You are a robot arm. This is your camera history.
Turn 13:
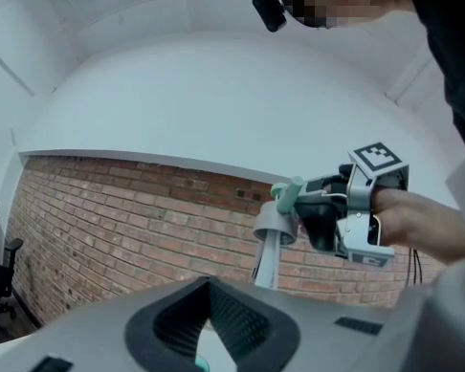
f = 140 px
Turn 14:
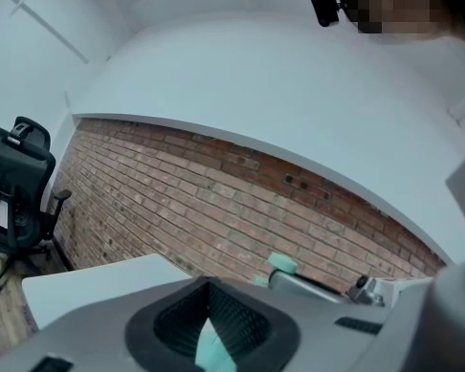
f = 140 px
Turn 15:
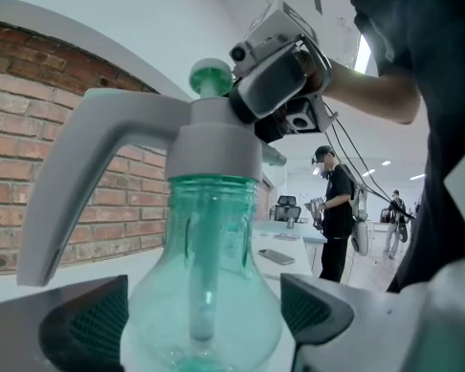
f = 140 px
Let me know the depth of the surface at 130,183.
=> around 45.7 centimetres
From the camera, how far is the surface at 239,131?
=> around 10.5 centimetres
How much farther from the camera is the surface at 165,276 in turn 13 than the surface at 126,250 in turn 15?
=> 8.7 centimetres
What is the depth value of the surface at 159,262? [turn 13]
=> around 51.6 centimetres
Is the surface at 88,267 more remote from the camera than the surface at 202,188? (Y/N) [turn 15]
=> Y
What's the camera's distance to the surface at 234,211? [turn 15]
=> around 8.2 centimetres
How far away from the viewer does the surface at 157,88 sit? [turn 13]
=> around 73.2 centimetres
